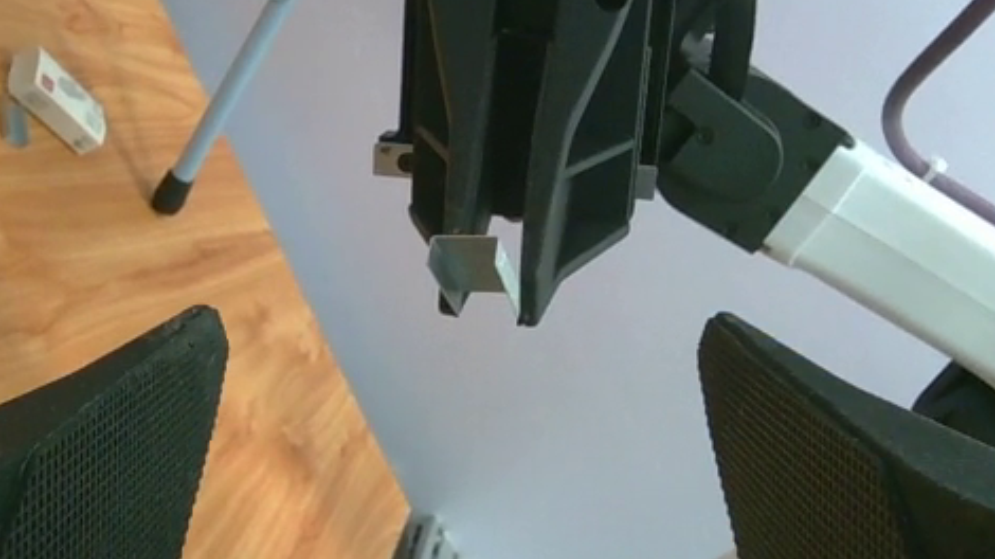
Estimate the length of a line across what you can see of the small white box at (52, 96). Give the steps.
True size ≈ 6.4 cm
Edge pixels: (11, 58), (103, 145)
Size in the image = √((103 − 11)² + (145 − 58)²) = 127 px
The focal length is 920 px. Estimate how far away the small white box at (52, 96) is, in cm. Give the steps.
Depth = focal length × true size ÷ size in the image = 920 × 6.4 ÷ 127 = 46.4 cm
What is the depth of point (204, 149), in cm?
55.8
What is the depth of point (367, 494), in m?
0.690
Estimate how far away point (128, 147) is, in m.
0.570
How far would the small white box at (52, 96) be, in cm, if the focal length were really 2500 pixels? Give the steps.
Depth = focal length × true size ÷ size in the image = 2500 × 6.4 ÷ 127 = 126.0 cm
